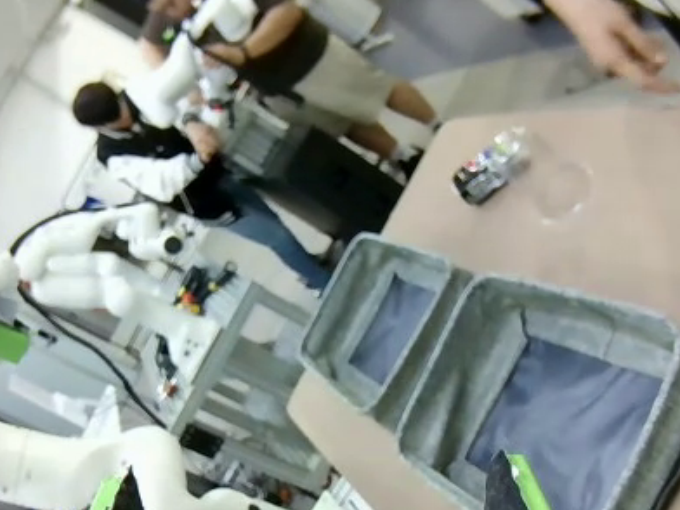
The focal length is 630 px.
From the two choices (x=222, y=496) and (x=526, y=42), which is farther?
(x=526, y=42)

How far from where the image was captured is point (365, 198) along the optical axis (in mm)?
2591

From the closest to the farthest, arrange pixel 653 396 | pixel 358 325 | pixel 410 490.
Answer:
pixel 653 396
pixel 410 490
pixel 358 325

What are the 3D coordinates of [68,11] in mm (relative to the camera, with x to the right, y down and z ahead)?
(-2775, -2628, 5946)

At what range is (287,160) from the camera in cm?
245.8

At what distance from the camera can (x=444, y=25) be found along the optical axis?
12.787 ft

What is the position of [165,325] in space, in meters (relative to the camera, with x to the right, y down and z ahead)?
(-0.590, 0.235, 2.095)

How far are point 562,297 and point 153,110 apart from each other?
180.5cm

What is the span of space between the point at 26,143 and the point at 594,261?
6.204 metres

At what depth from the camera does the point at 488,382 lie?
68.8 centimetres

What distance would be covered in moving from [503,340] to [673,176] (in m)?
0.266

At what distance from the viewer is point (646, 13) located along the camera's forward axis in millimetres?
2259

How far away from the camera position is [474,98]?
310.0 centimetres

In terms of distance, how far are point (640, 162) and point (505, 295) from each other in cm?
22.7

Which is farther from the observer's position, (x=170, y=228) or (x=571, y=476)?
(x=170, y=228)

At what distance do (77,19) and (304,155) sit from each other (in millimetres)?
4845

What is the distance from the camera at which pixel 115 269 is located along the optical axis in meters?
2.050

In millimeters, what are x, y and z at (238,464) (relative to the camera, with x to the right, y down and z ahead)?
(-368, 767, 2235)

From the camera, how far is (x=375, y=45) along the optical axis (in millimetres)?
4832

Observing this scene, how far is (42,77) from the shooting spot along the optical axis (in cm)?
584.7

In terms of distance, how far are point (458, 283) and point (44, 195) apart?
5.895 m

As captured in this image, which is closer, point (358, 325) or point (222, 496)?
point (222, 496)

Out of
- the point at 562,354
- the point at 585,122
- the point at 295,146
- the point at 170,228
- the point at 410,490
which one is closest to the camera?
the point at 562,354
